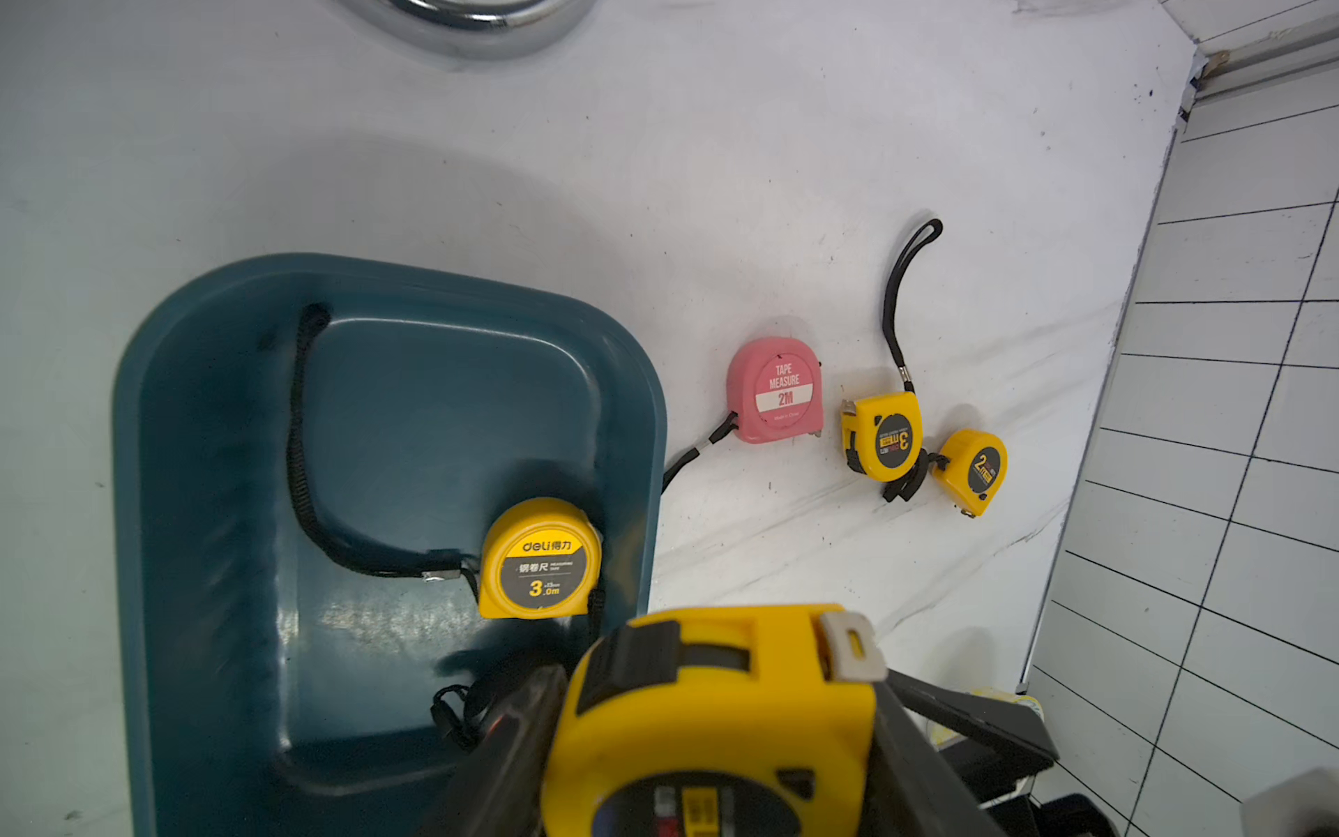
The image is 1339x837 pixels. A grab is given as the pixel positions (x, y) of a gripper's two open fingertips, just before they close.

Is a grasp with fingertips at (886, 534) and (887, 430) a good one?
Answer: No

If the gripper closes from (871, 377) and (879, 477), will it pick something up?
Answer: Yes

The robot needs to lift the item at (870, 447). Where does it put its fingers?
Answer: [[859, 495], [863, 368]]

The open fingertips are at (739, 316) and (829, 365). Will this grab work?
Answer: No

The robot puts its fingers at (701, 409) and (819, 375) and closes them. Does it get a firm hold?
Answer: Yes

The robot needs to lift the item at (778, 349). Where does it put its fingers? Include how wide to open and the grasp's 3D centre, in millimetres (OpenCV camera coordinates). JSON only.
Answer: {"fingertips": [[759, 453], [766, 318]], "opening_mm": 79, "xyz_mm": [48, -18, 290]}

